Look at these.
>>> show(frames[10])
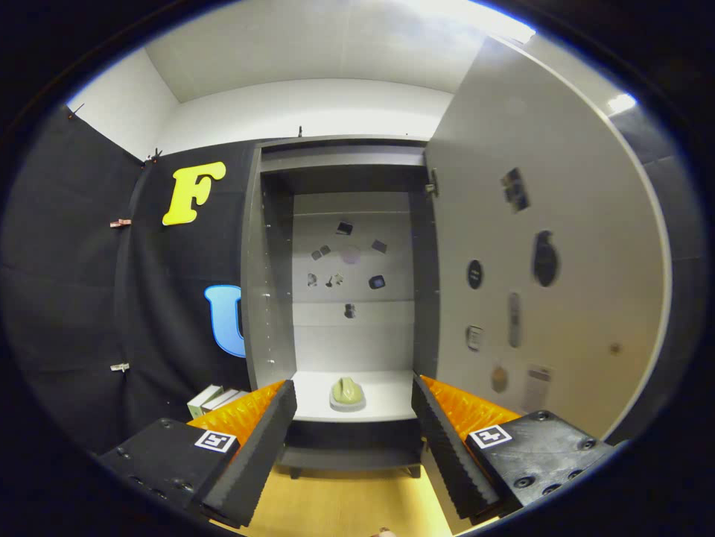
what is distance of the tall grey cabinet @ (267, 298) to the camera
~18.6 inches.
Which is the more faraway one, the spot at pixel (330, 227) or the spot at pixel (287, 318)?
The spot at pixel (330, 227).
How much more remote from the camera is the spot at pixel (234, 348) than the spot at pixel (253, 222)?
~13.1 inches.
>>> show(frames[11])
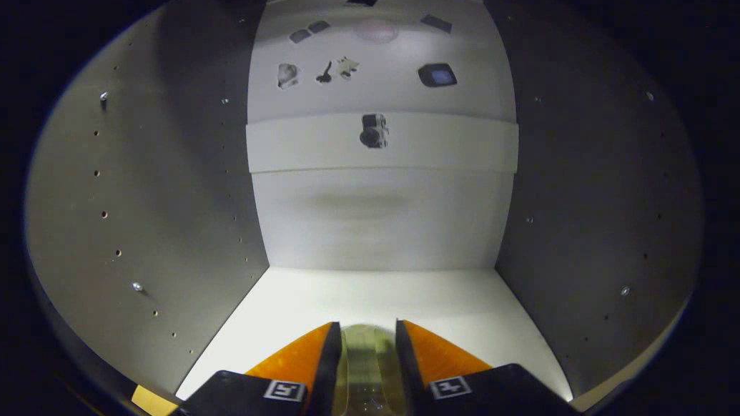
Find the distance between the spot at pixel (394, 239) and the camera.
~11.8 inches.
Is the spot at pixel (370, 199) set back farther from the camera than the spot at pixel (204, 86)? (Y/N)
Y.
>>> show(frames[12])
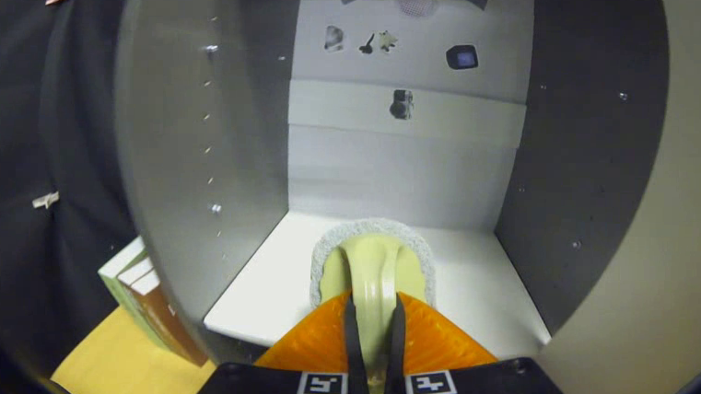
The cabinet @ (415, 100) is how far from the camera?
~15.3 inches.
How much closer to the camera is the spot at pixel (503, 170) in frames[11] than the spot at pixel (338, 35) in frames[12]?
4.3 inches.
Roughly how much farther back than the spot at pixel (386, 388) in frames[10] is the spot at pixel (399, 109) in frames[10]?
~18.8 inches.
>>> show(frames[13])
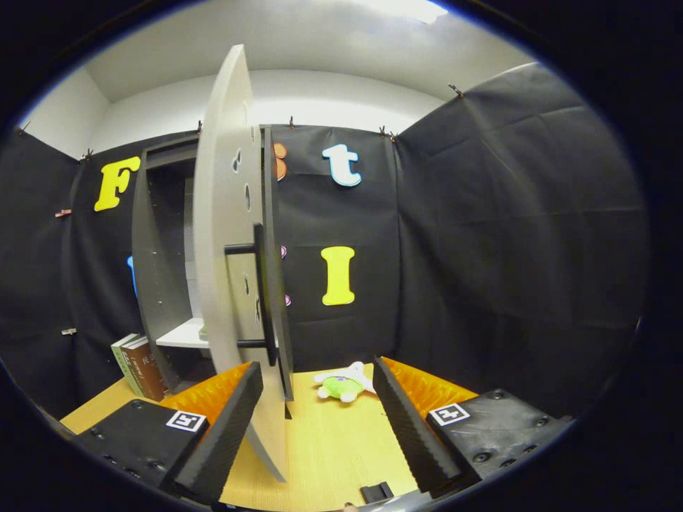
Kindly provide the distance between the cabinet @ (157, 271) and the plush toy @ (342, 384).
~27.3 inches.
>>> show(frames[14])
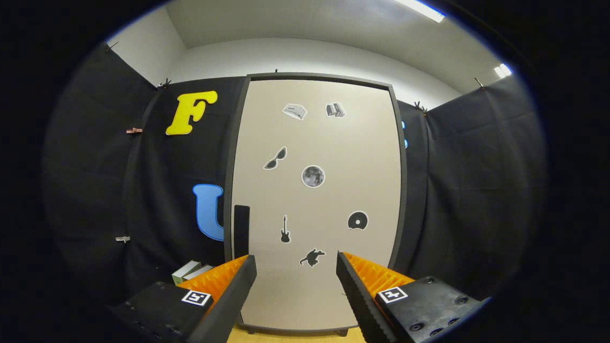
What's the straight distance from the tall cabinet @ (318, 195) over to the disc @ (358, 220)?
~3.8 inches.
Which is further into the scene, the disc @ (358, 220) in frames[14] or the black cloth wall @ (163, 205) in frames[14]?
The black cloth wall.
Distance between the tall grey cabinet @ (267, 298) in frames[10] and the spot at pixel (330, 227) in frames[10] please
~12.7 inches.
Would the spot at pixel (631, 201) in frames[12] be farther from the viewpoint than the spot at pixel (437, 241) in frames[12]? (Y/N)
N.
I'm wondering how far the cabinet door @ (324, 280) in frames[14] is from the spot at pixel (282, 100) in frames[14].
~17.9 inches.
